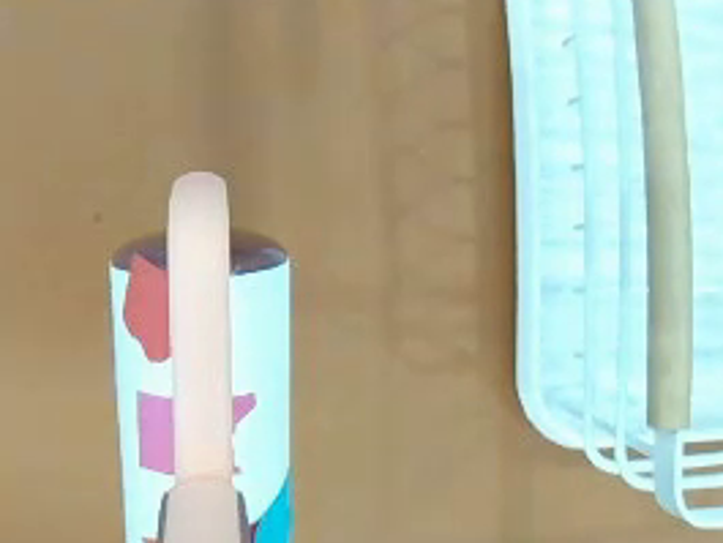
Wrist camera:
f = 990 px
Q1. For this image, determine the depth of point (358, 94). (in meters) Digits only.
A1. 0.409

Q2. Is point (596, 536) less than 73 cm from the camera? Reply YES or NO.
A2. YES

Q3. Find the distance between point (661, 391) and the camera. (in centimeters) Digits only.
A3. 30.3

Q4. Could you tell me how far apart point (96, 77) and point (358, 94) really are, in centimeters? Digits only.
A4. 10.7

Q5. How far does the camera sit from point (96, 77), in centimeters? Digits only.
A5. 38.4

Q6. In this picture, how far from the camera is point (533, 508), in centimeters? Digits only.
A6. 43.0

